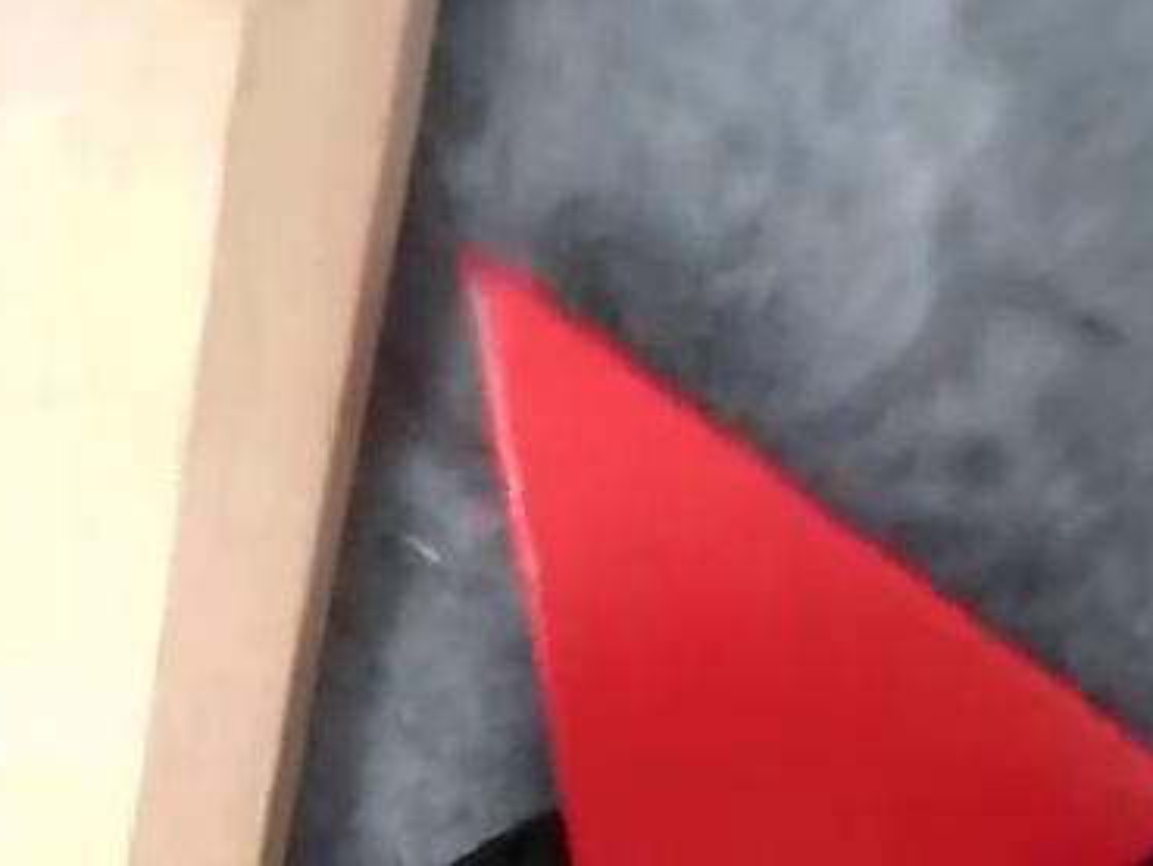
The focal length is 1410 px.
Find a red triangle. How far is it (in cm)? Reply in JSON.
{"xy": [851, 820], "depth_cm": 10.7}
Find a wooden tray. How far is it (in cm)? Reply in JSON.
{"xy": [45, 157], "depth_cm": 9.9}
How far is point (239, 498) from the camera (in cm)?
9.8
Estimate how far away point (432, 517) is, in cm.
10.8
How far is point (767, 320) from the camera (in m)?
0.10
